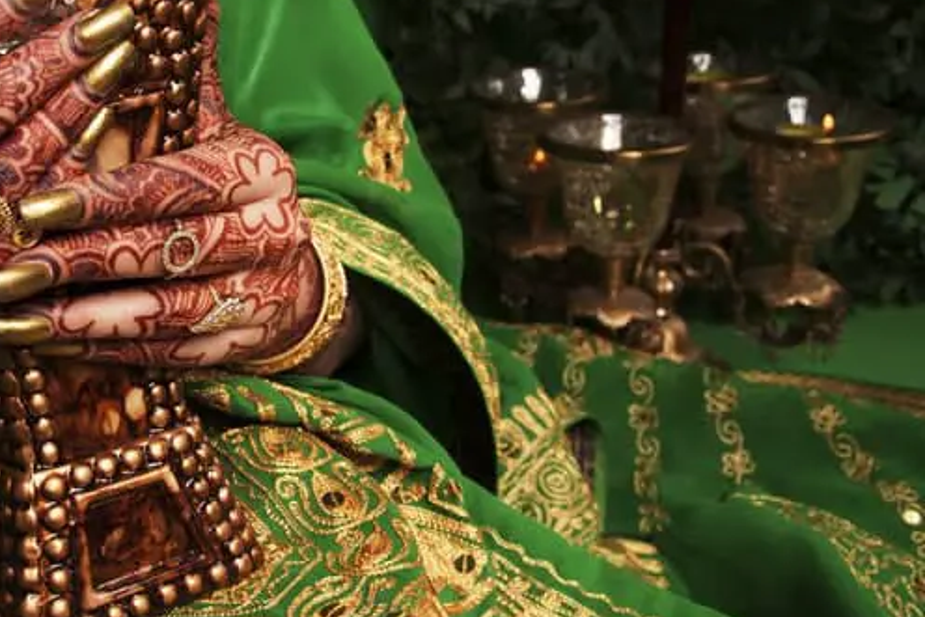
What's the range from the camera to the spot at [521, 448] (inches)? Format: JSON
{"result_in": 42.5}
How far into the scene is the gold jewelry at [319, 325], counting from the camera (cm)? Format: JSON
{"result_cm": 92.6}
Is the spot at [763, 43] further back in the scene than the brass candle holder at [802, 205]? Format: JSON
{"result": true}
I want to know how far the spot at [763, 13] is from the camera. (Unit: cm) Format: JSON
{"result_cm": 157.6}
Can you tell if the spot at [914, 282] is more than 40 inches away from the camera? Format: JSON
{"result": true}
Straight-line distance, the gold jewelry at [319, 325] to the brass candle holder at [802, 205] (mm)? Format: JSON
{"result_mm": 548}
